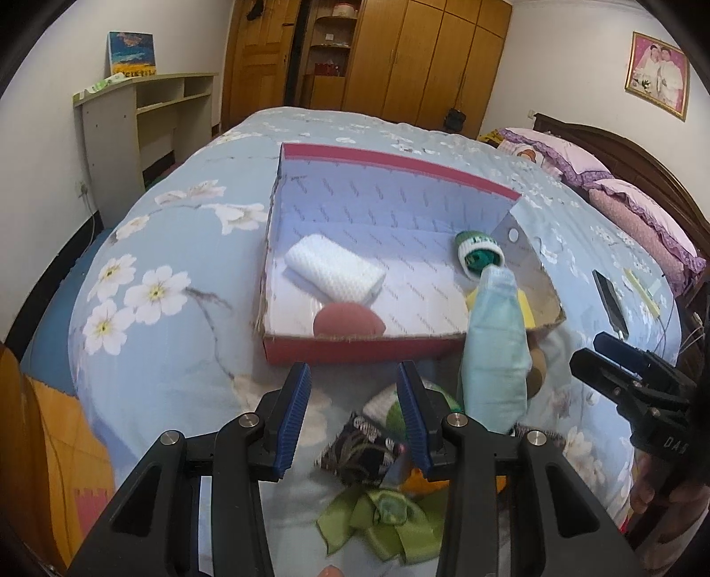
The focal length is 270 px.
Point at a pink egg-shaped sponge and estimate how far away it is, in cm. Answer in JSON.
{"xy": [348, 321], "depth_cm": 18.3}
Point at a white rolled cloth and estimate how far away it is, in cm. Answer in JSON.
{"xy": [335, 269], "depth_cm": 22.7}
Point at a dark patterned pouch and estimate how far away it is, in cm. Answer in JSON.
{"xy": [360, 453], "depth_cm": 13.6}
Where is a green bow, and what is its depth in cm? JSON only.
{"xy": [382, 519], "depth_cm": 12.7}
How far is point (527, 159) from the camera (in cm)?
118.3
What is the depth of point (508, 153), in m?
1.322
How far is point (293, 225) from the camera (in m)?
0.277
